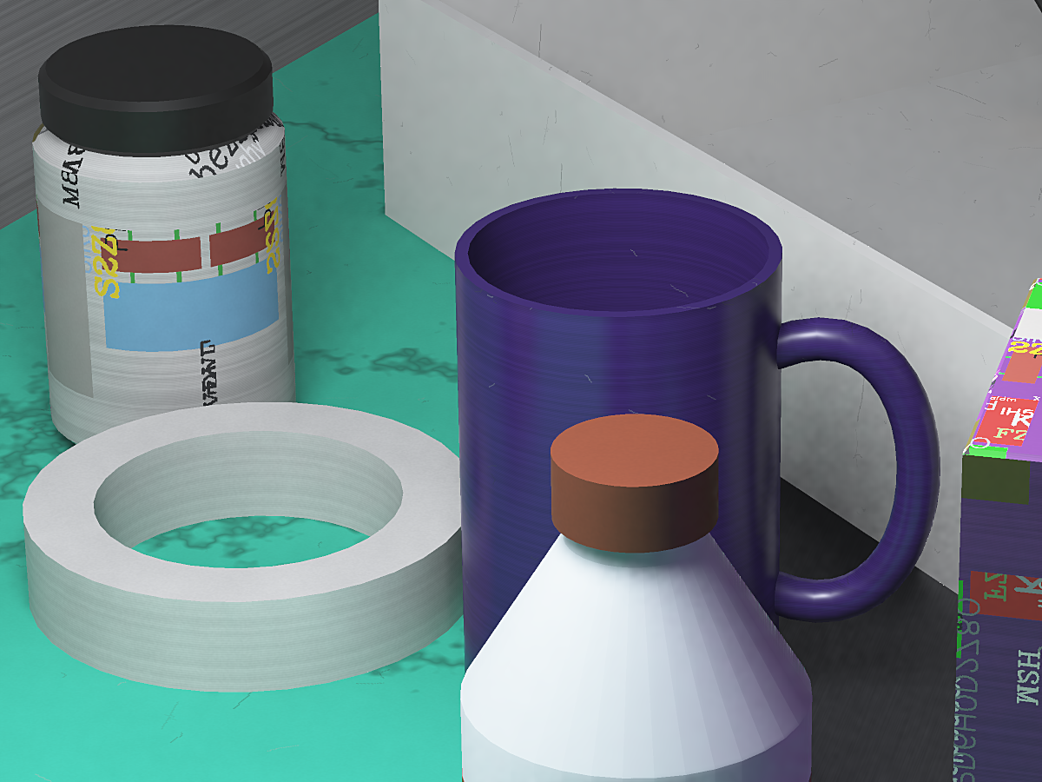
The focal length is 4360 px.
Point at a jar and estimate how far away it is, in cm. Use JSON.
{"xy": [161, 227], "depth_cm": 110.5}
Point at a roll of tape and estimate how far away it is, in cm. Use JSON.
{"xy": [253, 607], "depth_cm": 102.2}
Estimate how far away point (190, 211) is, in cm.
110.5
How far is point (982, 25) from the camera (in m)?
1.382
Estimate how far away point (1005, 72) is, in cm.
138.5
